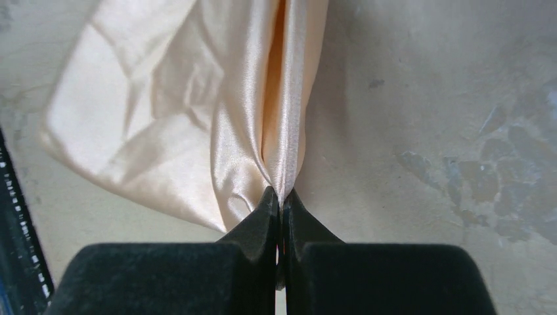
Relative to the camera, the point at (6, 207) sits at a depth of thirty-one centimetres.
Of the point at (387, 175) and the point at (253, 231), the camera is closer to the point at (253, 231).
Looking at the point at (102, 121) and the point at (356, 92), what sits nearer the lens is the point at (356, 92).
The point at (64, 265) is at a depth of twenty-nine centimetres.
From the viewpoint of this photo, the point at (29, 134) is thirty centimetres away.
